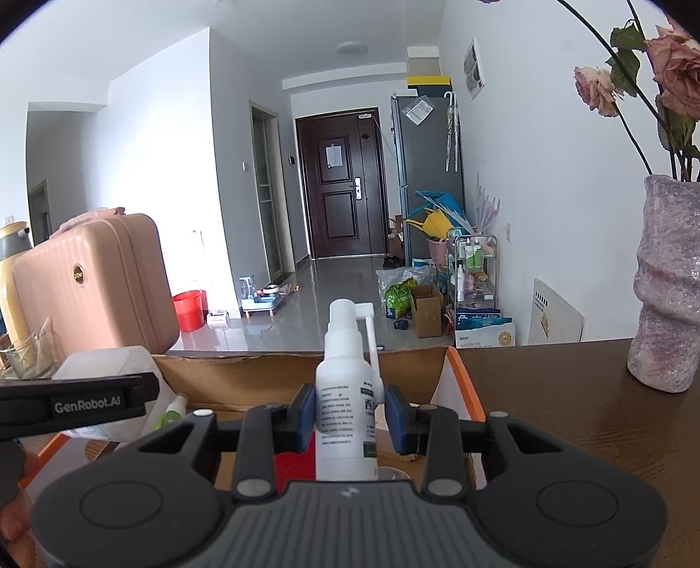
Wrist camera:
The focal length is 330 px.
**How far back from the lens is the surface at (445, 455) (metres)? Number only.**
0.069

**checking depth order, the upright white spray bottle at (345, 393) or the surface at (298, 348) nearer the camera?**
upright white spray bottle at (345, 393)

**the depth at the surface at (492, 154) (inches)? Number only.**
62.4

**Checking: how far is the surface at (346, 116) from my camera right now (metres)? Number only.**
3.896

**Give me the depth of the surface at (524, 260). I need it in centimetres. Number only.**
130.5

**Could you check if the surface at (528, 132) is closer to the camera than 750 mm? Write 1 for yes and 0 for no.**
0

